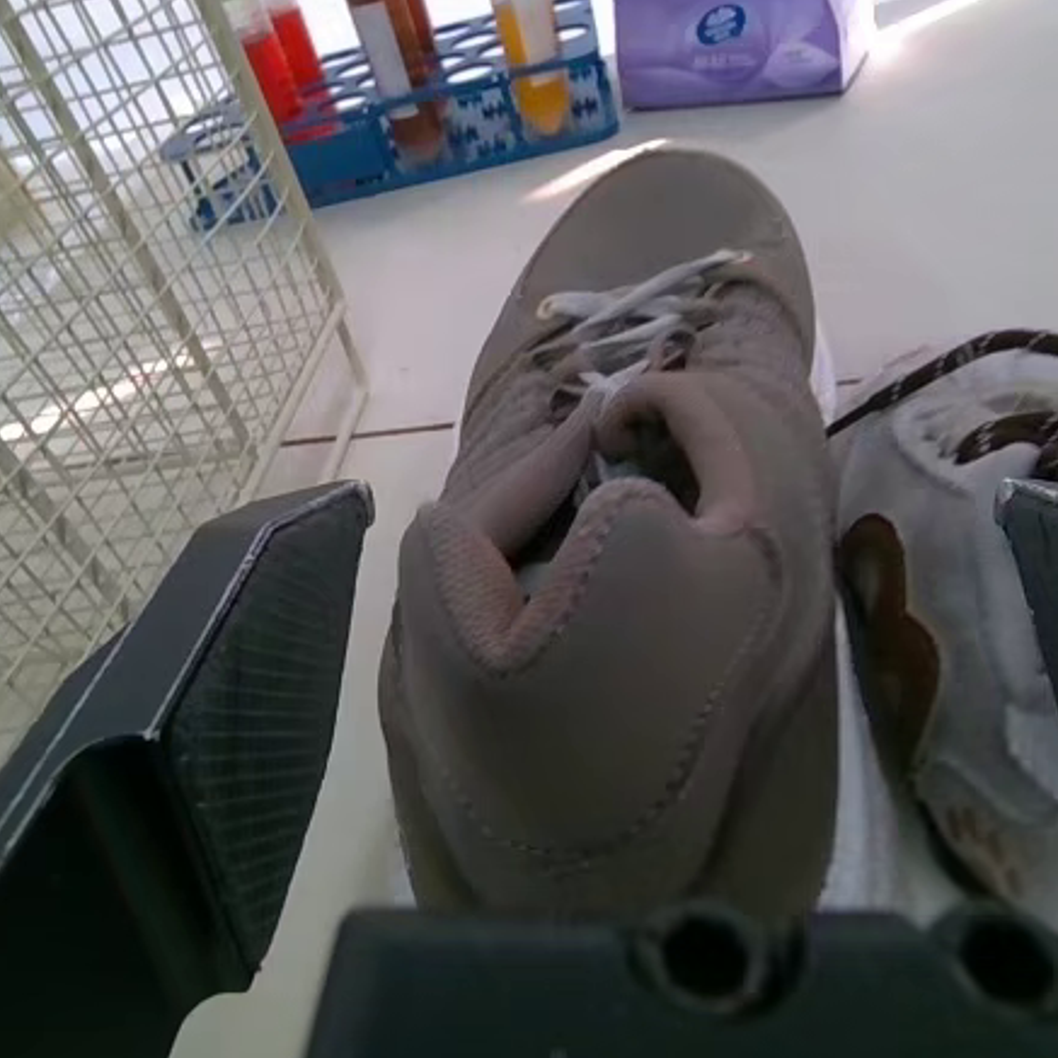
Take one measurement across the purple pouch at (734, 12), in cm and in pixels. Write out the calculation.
Real size ≈ 13.1 cm
Edges: (616, 12), (872, 12)
Apparent size = 872 - 616 = 256 px
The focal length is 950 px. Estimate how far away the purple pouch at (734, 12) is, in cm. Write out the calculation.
Distance from the camera = focal length · real size / apparent size = 950 · 13.1 / 256 = 48.6 cm
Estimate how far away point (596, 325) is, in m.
0.181
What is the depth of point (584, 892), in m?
0.084
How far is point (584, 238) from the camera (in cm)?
21.8
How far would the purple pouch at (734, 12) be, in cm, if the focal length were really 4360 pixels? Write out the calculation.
Distance from the camera = focal length · real size / apparent size = 4360 · 13.1 / 256 = 223.1 cm
